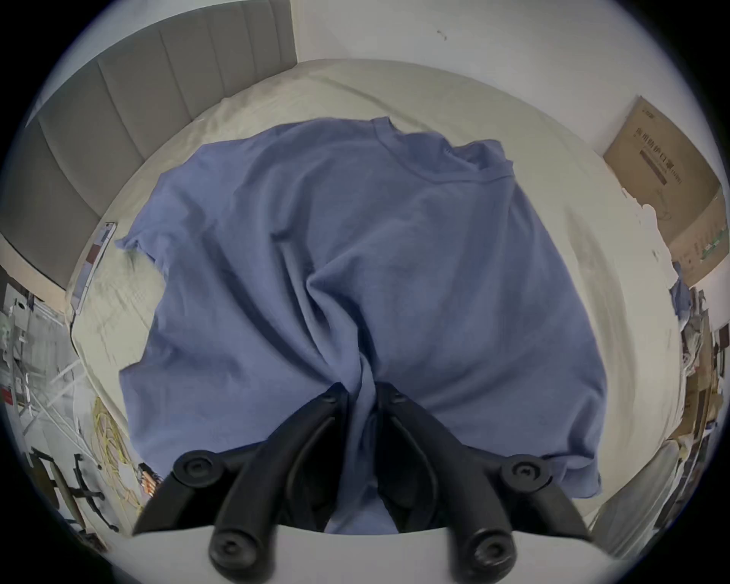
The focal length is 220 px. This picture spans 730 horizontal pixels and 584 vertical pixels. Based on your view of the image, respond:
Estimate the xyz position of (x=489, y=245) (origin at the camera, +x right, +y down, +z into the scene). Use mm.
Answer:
(101, -39, 155)

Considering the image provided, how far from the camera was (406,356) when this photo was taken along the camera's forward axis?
129 millimetres

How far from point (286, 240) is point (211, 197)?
112 millimetres

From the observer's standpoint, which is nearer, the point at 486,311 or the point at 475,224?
the point at 486,311

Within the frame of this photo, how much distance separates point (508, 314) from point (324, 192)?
17.7cm

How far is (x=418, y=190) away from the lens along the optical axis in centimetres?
16.9

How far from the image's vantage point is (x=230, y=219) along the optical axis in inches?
6.09

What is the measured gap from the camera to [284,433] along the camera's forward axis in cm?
6.3

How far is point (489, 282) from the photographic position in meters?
0.145

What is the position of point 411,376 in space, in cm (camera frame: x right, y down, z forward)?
(3.0, 5.3, 12.9)

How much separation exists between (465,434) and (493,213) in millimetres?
182

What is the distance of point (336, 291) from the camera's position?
0.138 meters

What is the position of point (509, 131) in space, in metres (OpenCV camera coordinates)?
(0.262, -0.293, 0.260)

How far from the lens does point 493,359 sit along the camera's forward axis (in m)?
0.133

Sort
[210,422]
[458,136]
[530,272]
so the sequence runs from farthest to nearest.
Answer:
1. [458,136]
2. [530,272]
3. [210,422]

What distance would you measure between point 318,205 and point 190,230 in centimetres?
12.5

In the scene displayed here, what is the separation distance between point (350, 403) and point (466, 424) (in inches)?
3.66

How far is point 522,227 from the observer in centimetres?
16.3

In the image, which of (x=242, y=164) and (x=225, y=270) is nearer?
(x=225, y=270)

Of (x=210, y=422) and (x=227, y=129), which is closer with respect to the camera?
(x=210, y=422)

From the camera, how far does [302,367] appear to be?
5.01 inches

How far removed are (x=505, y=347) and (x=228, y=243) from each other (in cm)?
23.1

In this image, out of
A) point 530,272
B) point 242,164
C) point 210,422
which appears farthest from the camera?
point 242,164
